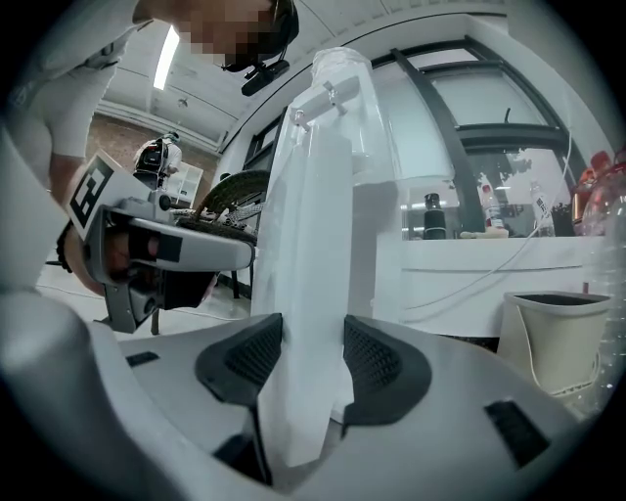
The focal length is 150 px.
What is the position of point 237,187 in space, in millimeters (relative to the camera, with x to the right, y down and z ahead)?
(-245, -192, 434)

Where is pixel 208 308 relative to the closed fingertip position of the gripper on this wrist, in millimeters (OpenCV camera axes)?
(-544, 281, 552)

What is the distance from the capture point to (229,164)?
81.62 inches

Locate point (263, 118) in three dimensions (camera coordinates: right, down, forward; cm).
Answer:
(-83.2, -217.5, 199.5)

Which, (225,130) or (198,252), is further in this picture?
(225,130)

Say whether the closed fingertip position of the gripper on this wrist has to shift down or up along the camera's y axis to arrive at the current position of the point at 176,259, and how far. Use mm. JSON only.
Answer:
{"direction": "up", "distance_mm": 44}

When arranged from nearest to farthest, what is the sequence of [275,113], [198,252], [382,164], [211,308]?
[198,252]
[382,164]
[211,308]
[275,113]

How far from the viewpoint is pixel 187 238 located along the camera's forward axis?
0.270 feet

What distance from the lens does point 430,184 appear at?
653mm

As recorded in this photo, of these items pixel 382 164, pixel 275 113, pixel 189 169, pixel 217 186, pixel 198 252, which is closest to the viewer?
pixel 198 252

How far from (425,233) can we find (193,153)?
13.452ft

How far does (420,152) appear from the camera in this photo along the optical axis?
27.16 inches

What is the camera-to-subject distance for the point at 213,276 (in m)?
0.140

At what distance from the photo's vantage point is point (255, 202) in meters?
1.779

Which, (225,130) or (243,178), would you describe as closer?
(243,178)

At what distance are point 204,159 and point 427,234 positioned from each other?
13.294ft

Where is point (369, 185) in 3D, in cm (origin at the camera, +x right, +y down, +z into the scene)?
(8.4, -9.0, 20.1)

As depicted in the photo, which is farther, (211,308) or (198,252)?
(211,308)

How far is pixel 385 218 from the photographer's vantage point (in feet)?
0.687

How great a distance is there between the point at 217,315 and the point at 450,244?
0.963 meters

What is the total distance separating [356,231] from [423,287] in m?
0.331

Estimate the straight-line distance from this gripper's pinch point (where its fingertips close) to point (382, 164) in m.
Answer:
0.217

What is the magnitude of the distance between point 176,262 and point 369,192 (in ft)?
0.814

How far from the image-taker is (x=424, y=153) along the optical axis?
67.1 centimetres

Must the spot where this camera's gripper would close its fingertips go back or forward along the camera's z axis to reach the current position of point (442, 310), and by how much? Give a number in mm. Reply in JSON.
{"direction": "forward", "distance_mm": 217}

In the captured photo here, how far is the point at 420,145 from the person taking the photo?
690 mm

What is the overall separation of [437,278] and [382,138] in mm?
402
